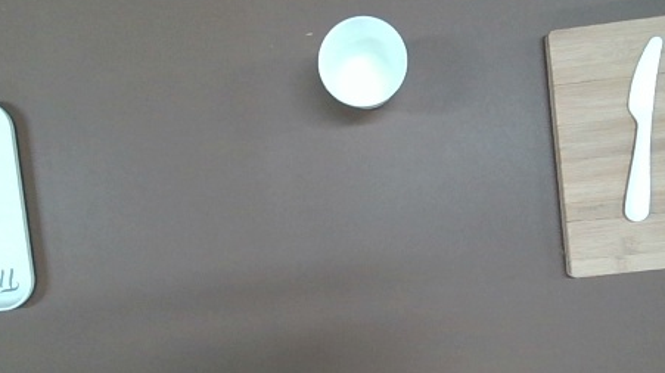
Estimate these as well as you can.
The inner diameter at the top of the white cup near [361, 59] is 7 centimetres.
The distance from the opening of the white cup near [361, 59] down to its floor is 7 centimetres.
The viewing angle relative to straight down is 7°.
